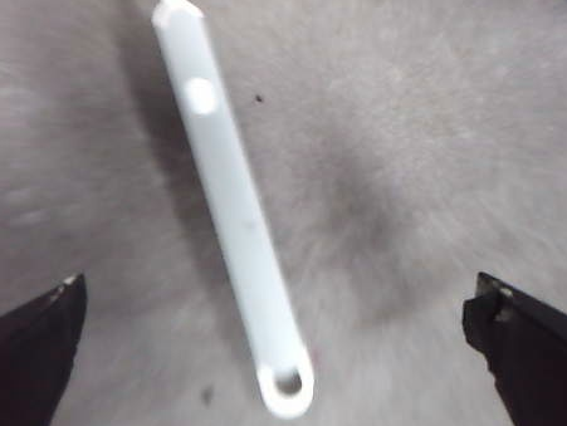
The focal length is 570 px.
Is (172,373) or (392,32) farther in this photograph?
(392,32)

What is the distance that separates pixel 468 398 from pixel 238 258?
106 mm

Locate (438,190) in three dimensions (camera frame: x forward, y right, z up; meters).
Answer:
(0.248, 0.067, 0.010)

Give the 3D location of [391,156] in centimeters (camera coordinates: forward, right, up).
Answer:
(24.8, 4.7, 2.5)

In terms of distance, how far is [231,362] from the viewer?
0.221 metres

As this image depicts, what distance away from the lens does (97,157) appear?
23.3 cm

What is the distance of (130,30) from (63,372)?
0.563 feet

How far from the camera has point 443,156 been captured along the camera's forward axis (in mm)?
252

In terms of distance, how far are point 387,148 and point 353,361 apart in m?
0.091

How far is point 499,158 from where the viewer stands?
0.836 feet

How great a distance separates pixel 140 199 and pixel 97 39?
75 millimetres

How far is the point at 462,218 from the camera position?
24.6 centimetres

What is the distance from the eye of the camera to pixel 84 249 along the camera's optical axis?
22.4cm

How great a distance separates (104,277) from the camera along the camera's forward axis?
222mm

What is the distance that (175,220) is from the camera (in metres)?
0.230

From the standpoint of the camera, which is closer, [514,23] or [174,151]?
[174,151]

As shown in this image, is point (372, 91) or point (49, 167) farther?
point (372, 91)

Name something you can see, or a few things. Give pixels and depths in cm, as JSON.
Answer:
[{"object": "handle", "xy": [228, 192], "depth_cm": 21.3}]
